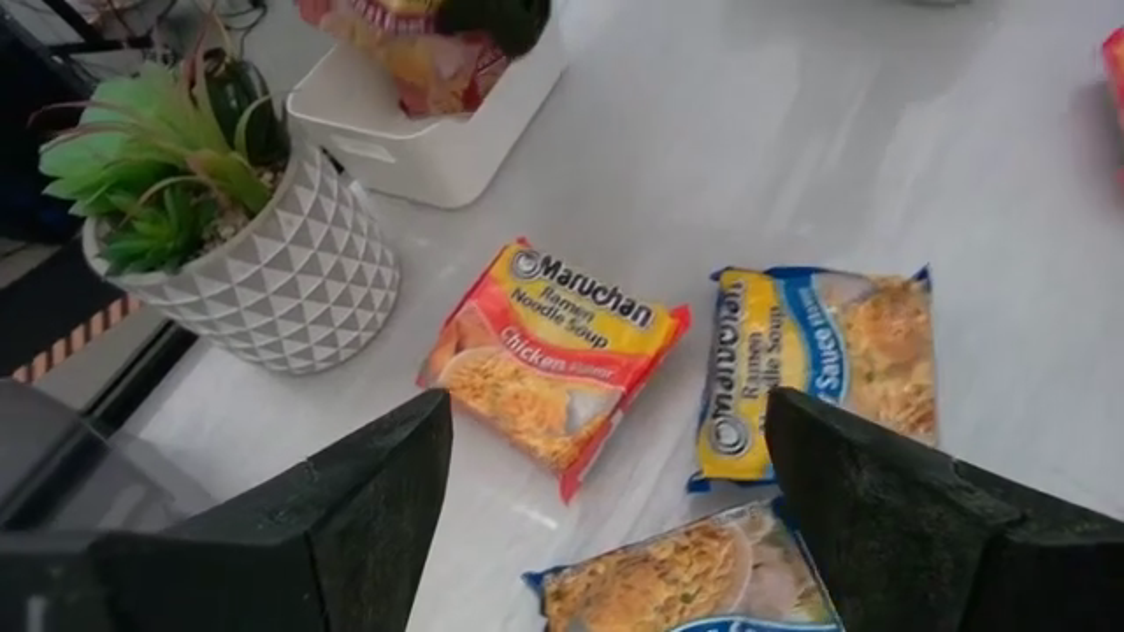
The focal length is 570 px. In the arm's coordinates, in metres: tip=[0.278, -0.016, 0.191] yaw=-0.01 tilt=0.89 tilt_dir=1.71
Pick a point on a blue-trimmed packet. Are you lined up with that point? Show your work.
Blue-trimmed packet: pixel (685, 580)
Spot straight below the gripper: (659, 553)
Error right in the image: about 0.010 m
Error up in the image: about -0.012 m
Image right, in the arm's axes = (cos(yaw), sin(yaw)) = (cos(-0.01), sin(-0.01)) = (1.000, -0.010)
Image up, in the arm's axes = (-sin(yaw), cos(yaw)) = (0.010, 1.000)
Move = error right * image right + error up * image up = 0.010 * (1.000, -0.010) + (-0.012) * (0.010, 1.000) = (0.010, -0.012) m
New position = tip + move = (0.278, -0.016) + (0.010, -0.012) = (0.288, -0.028) m
Distance to move = sqrt(0.010^2 + (-0.012)^2) = 0.016 m
Lined up (within 0.02 m)? 0.016 < 0.02, so yes
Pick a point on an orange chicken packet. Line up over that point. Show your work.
Orange chicken packet: pixel (554, 360)
Spot straight below the gripper: (659, 553)
Error right in the image: about -0.050 m
Error up in the image: about 0.103 m
Image right, in the arm's axes = (cos(yaw), sin(yaw)) = (cos(-0.01), sin(-0.01)) = (1.000, -0.010)
Image up, in the arm's axes = (-sin(yaw), cos(yaw)) = (0.010, 1.000)
Move = error right * image right + error up * image up = -0.050 * (1.000, -0.010) + 0.103 * (0.010, 1.000) = (-0.049, 0.103) m
New position = tip + move = (0.278, -0.016) + (-0.049, 0.103) = (0.229, 0.087) m
Distance to move = sqrt((-0.049)^2 + 0.103^2) = 0.114 m
Lined up to begin with (within 0.02 m)? 0.114 >= 0.02, so no
